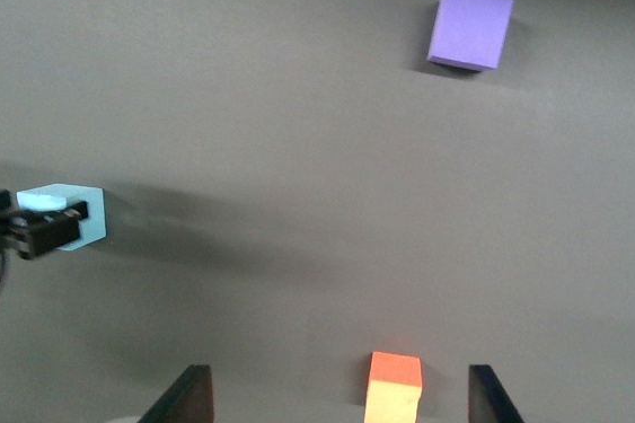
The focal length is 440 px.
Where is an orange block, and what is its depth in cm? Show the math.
Pixel: (391, 391)
Edge pixels: (367, 387), (420, 395)
Size in the image = √((420 − 367)² + (395 − 387)²) = 54 px
Real size ≈ 6.3 cm
Distance = focal length × real size / size in the image = 440 × 6.3 / 54 = 51.3 cm
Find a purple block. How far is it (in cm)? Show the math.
Pixel: (472, 28)
Edge pixels: (434, 23), (504, 37)
Size in the image = √((504 − 434)² + (37 − 23)²) = 71 px
Real size ≈ 6.5 cm
Distance = focal length × real size / size in the image = 440 × 6.5 / 71 = 40.3 cm
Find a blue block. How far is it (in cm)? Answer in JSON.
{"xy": [96, 216], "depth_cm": 51.9}
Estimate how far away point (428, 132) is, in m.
0.48
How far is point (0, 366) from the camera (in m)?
0.61
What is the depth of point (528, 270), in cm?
51.7
